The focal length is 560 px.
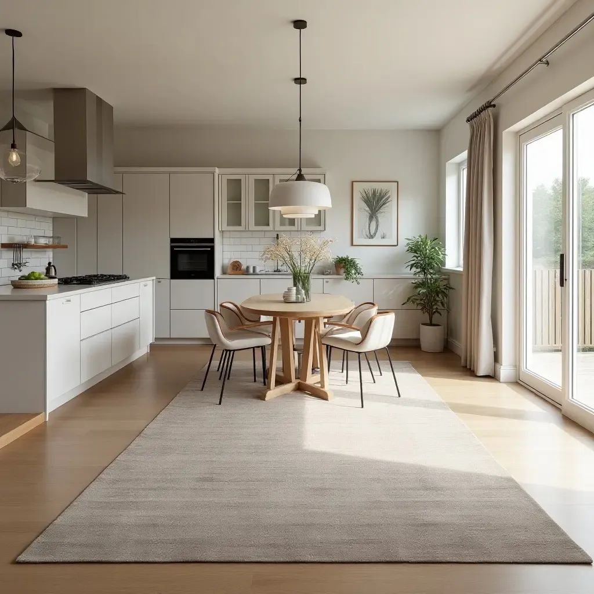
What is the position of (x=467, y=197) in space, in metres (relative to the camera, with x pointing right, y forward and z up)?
(1.72, 5.63, 1.01)

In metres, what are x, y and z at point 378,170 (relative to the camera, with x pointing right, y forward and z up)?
(1.09, 7.45, 1.69)

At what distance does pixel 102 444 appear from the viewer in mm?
3383

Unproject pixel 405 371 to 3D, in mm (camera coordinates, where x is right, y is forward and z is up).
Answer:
(1061, 5457, -731)

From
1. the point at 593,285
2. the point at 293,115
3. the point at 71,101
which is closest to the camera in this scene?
the point at 593,285

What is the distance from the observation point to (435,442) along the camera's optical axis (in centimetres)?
338

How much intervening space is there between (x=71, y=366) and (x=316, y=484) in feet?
7.88

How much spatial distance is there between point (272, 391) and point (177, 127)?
4398 mm

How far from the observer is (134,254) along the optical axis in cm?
698

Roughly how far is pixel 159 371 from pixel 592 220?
156 inches

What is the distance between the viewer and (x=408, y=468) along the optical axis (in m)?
2.97

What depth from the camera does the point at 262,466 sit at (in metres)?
3.00

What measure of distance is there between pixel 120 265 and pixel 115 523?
506cm

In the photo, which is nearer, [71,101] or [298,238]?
[71,101]

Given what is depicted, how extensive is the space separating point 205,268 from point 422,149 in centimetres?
328

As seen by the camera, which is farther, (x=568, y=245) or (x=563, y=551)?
(x=568, y=245)

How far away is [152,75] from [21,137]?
1267 mm

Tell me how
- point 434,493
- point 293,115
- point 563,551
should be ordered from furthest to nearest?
point 293,115, point 434,493, point 563,551

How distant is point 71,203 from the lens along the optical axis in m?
6.04

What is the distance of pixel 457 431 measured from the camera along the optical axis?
11.7 ft

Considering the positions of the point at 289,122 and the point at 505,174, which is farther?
the point at 289,122

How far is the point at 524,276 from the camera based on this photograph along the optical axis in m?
4.90

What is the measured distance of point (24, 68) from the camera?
15.7ft
